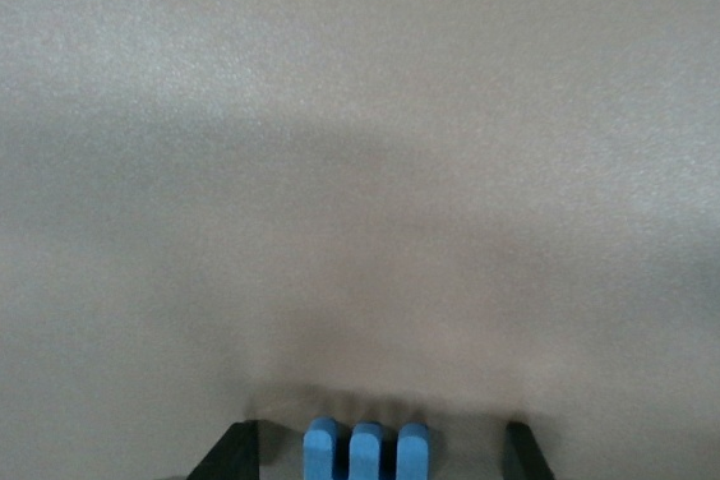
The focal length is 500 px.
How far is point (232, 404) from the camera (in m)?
0.148
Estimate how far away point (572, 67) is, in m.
0.125
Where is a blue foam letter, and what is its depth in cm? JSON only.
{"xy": [367, 464], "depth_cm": 14.2}
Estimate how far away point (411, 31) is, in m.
0.126
